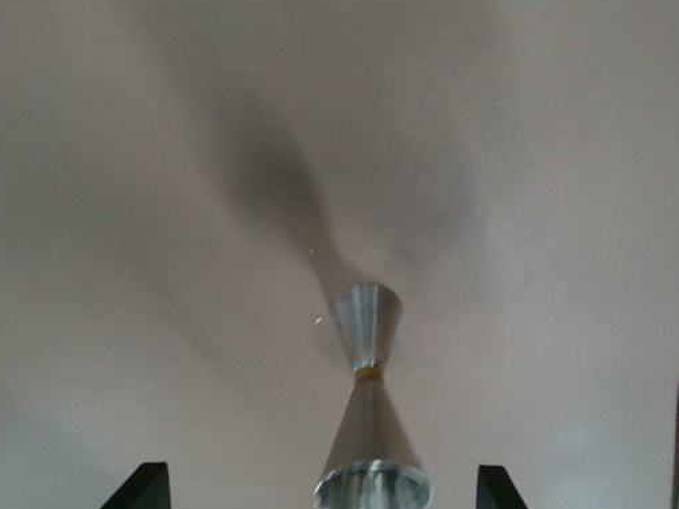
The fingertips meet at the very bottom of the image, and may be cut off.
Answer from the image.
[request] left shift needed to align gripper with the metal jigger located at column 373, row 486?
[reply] No.
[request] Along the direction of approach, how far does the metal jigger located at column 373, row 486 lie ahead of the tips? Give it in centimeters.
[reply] 5.6 cm.
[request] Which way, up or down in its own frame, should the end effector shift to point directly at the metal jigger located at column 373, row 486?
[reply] Down.
